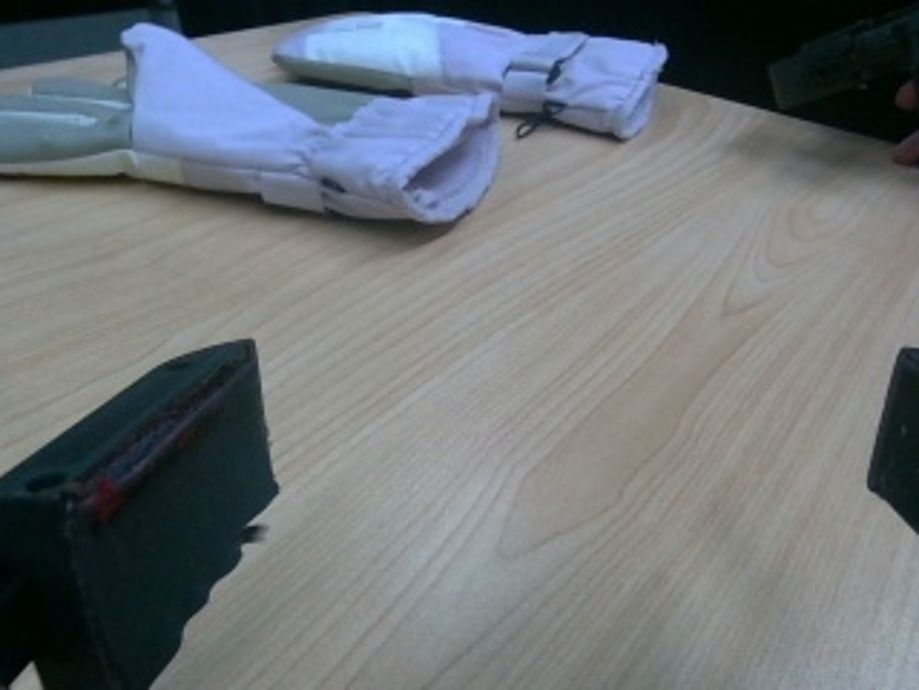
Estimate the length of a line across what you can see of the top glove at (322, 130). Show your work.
Actual size ~ 22.4 cm
Edge pixels: (34, 95), (495, 151)
Size in pixels = sqrt((495 - 34)**2 + (151 - 95)**2) = 464 px
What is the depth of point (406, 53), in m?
0.37
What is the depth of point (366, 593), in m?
0.14
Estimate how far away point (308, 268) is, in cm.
23.7
